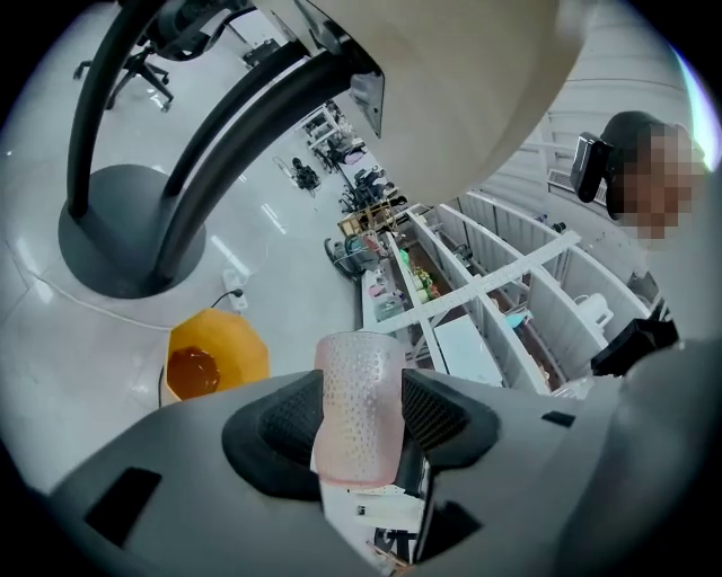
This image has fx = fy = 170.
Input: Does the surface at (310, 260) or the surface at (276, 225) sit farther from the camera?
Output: The surface at (310, 260)
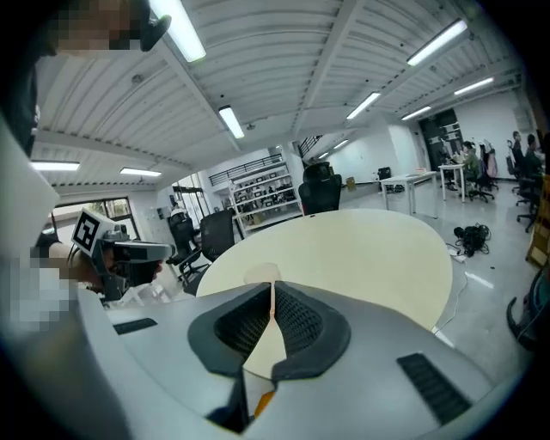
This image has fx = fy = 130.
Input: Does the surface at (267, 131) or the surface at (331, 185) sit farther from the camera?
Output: The surface at (267, 131)
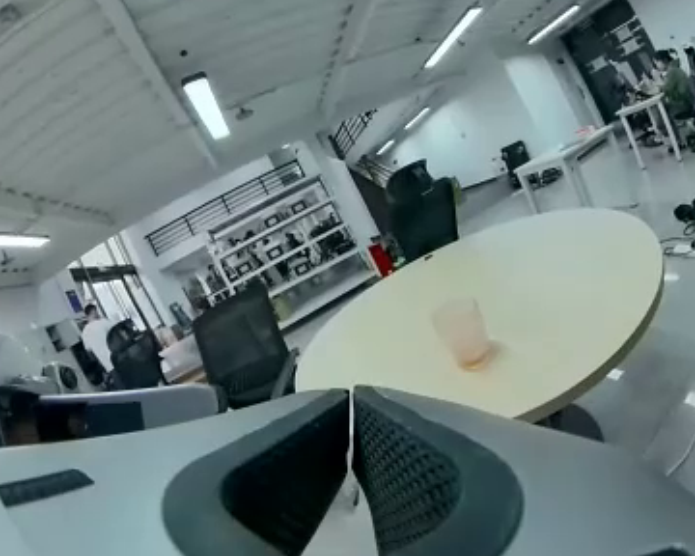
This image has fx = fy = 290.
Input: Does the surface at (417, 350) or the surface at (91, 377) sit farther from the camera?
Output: The surface at (91, 377)
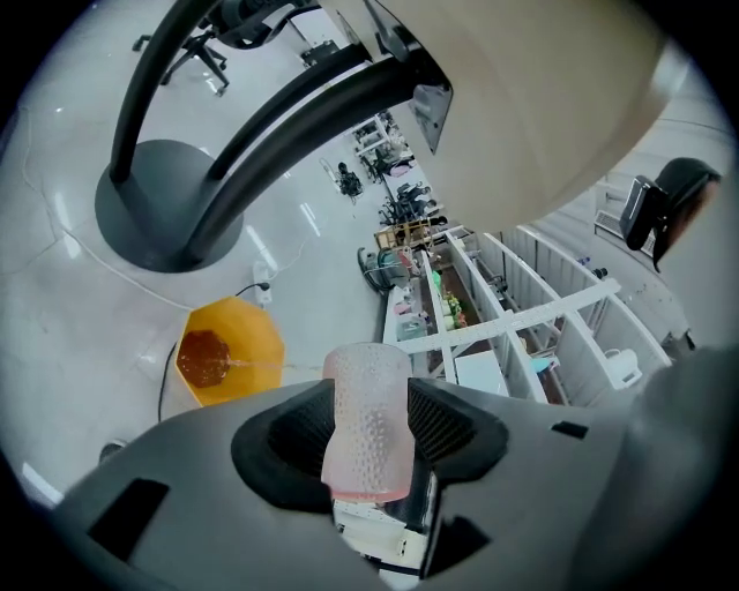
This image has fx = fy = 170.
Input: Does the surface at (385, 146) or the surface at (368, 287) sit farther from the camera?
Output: The surface at (385, 146)
